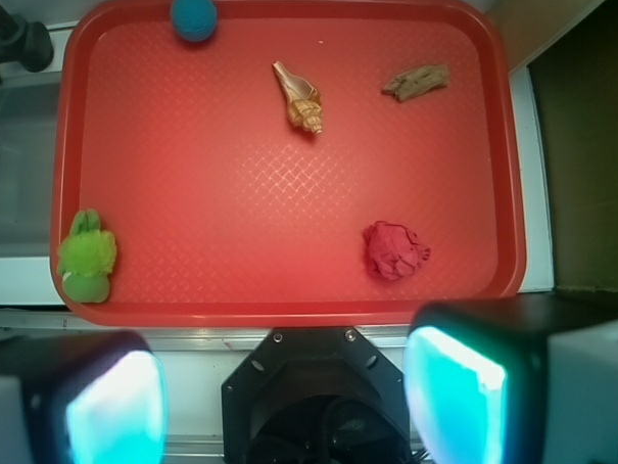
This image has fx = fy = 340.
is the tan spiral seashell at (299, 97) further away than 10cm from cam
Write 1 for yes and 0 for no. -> 1
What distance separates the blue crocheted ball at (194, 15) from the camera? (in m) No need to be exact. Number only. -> 0.27
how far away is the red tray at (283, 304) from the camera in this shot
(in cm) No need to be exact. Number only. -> 28
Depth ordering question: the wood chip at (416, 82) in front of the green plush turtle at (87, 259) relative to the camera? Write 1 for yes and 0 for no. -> 0
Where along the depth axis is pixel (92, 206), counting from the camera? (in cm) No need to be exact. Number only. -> 27
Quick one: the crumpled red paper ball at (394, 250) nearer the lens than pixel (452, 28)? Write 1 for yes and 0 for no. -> 1
